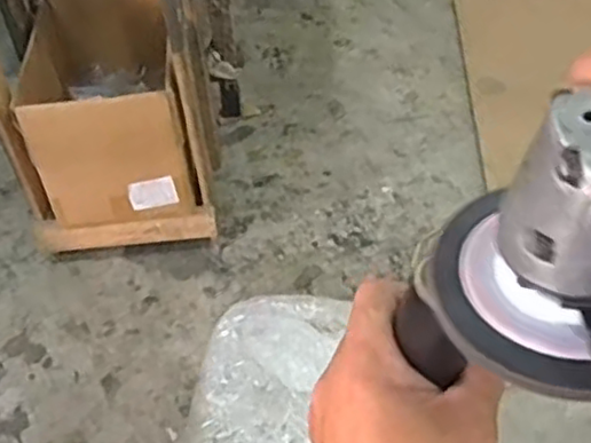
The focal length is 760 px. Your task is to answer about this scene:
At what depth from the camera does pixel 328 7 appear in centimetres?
245.9

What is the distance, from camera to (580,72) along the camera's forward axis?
25.5cm

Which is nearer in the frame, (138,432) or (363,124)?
(138,432)

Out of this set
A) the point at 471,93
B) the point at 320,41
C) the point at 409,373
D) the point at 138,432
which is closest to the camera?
the point at 409,373

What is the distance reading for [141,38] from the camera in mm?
1918

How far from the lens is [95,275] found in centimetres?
176.3

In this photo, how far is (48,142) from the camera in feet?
5.029

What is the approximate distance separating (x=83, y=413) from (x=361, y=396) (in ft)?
4.419

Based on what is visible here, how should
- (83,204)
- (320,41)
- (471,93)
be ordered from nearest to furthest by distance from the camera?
1. (83,204)
2. (471,93)
3. (320,41)

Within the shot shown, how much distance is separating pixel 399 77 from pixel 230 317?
54.38 inches

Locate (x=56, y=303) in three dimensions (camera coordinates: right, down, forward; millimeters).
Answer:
(-543, 185, 1726)

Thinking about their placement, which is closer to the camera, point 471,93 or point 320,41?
point 471,93

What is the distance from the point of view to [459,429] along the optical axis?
32.0cm

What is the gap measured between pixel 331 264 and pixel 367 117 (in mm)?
518

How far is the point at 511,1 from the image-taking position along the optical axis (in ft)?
7.591

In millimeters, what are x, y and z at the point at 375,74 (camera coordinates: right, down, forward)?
(233, -431, 2206)

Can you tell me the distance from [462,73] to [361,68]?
29.0 centimetres

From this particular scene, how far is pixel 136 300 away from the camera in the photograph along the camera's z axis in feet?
5.641

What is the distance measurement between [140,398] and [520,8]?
1.577m

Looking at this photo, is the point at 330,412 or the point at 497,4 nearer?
the point at 330,412

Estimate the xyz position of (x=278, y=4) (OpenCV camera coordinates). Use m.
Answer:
(-0.056, -0.730, 2.490)

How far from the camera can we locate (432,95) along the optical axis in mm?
2128

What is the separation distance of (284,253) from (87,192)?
46.9 centimetres
